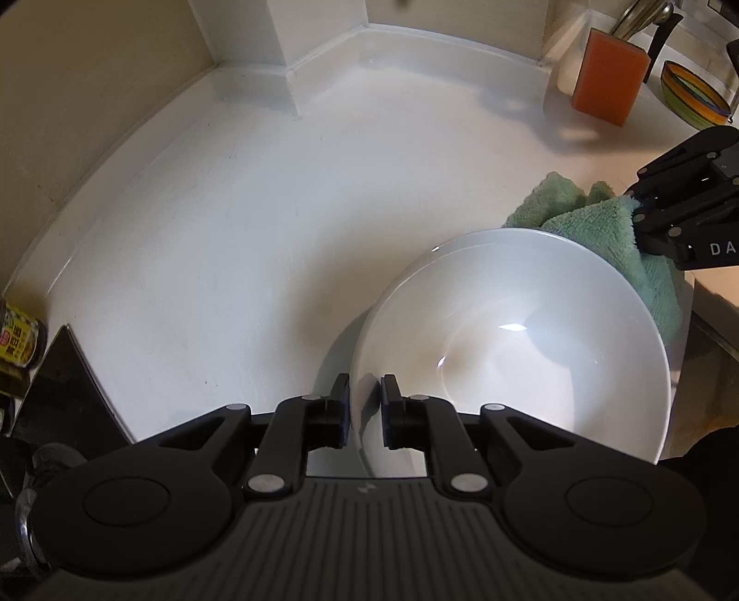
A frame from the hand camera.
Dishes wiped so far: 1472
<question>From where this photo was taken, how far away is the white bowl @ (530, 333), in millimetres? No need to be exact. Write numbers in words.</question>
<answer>one hundred eighty-five millimetres</answer>
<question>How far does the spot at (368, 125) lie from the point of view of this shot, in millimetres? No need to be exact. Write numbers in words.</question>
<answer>three hundred twenty-four millimetres</answer>
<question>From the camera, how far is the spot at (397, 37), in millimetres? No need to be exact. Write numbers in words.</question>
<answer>three hundred thirty-one millimetres</answer>
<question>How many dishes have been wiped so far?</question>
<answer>So far, 1472 dishes have been wiped.</answer>
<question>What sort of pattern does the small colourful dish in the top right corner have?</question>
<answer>Bands of different colours</answer>
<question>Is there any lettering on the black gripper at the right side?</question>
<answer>Yes, a few white letters can be seen on it.</answer>
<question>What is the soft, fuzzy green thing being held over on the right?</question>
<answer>A cloth or towel</answer>
